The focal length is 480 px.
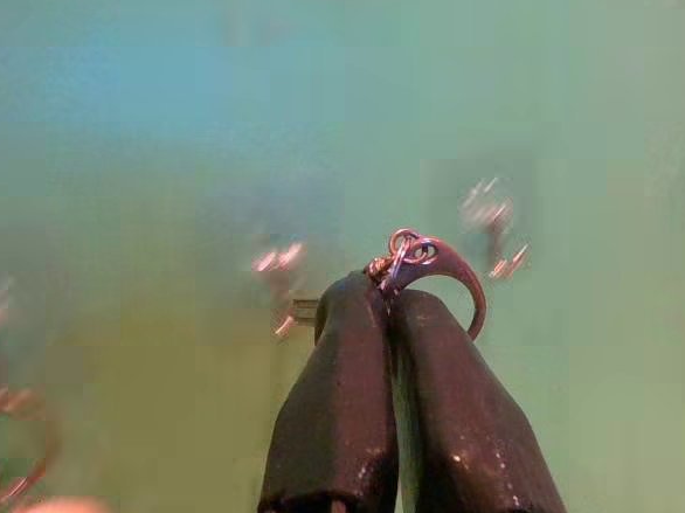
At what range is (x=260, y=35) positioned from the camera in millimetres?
149

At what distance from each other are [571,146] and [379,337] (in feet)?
0.523

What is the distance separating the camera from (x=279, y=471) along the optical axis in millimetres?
61

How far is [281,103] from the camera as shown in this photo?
0.154m

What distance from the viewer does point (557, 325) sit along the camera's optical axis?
0.680ft

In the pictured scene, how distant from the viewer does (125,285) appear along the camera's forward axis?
0.482ft

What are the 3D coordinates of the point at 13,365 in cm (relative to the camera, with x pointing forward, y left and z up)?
(13.8, 9.7, -3.2)

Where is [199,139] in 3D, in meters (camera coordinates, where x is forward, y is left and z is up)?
(0.148, 0.045, 0.037)

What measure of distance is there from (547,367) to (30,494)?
0.653 ft

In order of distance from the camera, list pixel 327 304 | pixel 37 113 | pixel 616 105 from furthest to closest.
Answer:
pixel 616 105, pixel 37 113, pixel 327 304

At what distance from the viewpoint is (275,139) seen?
0.510 ft

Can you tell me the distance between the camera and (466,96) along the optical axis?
0.579 feet

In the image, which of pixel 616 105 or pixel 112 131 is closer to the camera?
pixel 112 131

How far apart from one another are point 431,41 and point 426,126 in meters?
0.031

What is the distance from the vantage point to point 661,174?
0.707 feet

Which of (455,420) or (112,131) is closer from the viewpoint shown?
(455,420)

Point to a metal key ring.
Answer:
(440, 272)

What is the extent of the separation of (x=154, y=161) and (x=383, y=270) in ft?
0.279
